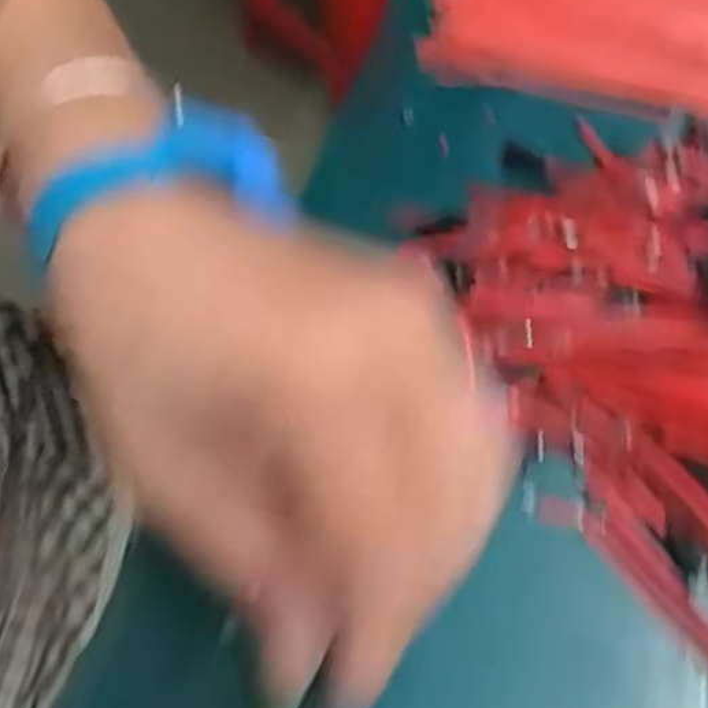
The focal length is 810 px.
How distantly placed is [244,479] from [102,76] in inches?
5.45

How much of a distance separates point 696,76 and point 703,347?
0.14 metres

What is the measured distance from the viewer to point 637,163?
282 millimetres

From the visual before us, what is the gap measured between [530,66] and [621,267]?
11.9 cm

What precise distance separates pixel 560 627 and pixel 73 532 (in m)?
0.20

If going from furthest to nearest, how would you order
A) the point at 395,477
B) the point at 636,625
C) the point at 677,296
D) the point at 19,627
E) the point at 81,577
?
the point at 81,577
the point at 19,627
the point at 677,296
the point at 636,625
the point at 395,477

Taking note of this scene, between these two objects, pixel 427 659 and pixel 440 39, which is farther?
pixel 440 39

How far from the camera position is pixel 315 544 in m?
0.18

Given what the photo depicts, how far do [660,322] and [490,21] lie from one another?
0.536ft

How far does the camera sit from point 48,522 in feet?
1.05

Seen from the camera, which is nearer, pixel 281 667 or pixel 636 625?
pixel 281 667

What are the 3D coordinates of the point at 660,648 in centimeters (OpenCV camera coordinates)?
(8.7, 8.4, 22.4)

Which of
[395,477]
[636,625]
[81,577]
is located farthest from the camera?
[81,577]

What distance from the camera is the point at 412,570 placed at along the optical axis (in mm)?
174

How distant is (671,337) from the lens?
0.25m

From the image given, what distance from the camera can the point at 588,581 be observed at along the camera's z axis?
0.775 feet

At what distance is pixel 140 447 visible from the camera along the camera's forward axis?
0.598 ft

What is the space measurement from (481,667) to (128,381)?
129 millimetres

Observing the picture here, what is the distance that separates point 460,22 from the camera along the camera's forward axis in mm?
349

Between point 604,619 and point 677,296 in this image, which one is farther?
point 677,296

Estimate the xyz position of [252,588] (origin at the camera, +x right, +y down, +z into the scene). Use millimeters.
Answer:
(-22, 53, 184)

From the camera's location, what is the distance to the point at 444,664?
0.23 meters

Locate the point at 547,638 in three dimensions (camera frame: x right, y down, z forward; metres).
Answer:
(0.056, 0.082, 0.230)
